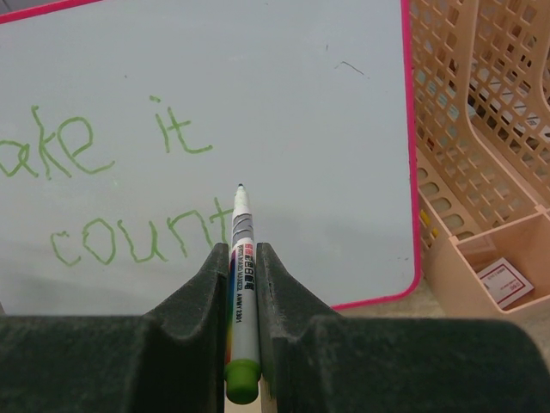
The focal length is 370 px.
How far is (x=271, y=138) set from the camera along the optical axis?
0.992 feet

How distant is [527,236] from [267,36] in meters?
0.290

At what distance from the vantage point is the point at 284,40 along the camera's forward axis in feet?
0.919

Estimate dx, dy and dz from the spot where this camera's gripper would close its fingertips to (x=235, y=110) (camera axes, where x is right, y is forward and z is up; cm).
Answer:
(-1.9, 14.5, 9.3)

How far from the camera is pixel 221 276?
10.5cm

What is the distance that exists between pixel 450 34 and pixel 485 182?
148 millimetres

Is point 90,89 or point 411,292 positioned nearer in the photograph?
point 90,89

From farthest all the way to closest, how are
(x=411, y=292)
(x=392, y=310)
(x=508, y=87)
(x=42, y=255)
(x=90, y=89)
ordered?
1. (x=508, y=87)
2. (x=392, y=310)
3. (x=411, y=292)
4. (x=42, y=255)
5. (x=90, y=89)

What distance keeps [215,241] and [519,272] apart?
30.0 centimetres

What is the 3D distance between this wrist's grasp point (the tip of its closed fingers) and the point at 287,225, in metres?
0.182

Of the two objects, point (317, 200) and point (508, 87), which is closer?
point (317, 200)

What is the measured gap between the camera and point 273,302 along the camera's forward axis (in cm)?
8.7

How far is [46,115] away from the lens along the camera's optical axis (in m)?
0.284

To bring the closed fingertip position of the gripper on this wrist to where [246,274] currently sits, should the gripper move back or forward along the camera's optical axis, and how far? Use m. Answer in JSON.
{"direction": "back", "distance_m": 0.027}

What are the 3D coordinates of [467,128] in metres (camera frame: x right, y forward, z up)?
(0.189, 0.382, 0.077)

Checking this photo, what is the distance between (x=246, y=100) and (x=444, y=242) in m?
0.207

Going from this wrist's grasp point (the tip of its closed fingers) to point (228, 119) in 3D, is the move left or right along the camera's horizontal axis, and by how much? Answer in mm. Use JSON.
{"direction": "left", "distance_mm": 25}

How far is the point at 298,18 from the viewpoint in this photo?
0.907ft

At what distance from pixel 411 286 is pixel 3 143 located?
379 millimetres

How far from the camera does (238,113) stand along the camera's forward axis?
0.965ft

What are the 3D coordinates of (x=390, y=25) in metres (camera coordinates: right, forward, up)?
(0.084, 0.282, 0.133)

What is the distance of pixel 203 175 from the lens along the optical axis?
309 mm

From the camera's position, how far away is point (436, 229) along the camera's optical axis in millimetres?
343

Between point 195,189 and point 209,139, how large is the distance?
44 millimetres

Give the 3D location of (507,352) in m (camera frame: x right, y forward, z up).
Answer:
(0.021, 0.034, -0.013)

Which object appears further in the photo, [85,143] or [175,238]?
[175,238]

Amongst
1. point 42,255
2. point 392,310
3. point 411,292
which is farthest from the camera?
point 392,310
